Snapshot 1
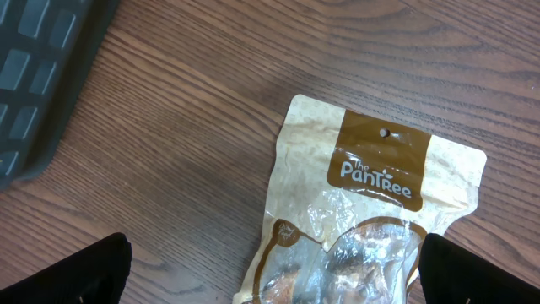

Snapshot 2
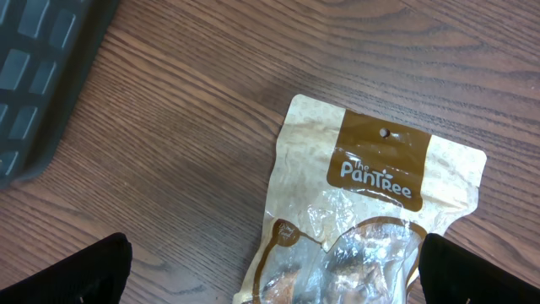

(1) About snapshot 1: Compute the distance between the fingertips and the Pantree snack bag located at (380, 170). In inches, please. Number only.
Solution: 5.3
